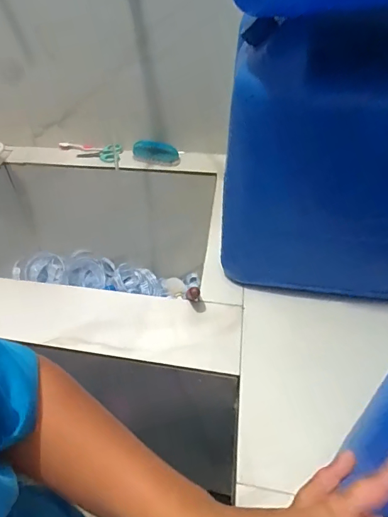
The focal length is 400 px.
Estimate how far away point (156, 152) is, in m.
1.004
